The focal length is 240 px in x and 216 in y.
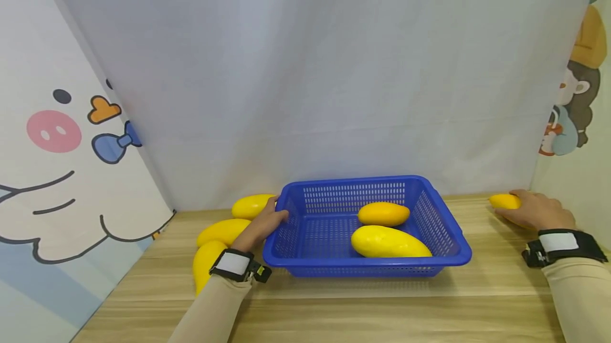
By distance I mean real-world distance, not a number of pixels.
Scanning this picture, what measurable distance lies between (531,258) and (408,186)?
0.845 ft

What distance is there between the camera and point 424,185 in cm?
54.5

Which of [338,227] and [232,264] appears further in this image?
[338,227]

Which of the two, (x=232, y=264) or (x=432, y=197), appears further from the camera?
(x=432, y=197)

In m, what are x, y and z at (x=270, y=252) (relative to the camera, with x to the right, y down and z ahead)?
(-0.071, 0.159, 0.433)

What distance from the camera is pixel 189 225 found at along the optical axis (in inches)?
27.27

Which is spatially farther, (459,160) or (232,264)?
(459,160)

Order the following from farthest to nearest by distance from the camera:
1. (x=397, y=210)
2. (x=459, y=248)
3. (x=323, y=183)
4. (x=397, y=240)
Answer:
1. (x=323, y=183)
2. (x=397, y=210)
3. (x=397, y=240)
4. (x=459, y=248)

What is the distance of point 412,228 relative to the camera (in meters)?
0.566

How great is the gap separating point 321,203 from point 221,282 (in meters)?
0.323

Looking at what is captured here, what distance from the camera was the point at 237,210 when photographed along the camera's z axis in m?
0.652

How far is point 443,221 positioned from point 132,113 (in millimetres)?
764

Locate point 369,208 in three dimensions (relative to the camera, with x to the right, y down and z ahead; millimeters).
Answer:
(140, 94, 570)

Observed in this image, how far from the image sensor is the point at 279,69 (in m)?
0.536

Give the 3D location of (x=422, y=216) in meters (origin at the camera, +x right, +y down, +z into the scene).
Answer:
(0.251, 0.109, 0.540)

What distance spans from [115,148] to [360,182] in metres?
0.584

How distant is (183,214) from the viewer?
736 millimetres

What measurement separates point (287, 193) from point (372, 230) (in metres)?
0.218

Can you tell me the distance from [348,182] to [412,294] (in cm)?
28.6

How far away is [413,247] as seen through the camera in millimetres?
468

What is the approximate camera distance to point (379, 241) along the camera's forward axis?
0.475 m

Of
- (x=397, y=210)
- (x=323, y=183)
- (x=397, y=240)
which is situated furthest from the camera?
(x=323, y=183)

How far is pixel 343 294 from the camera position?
17.72 inches
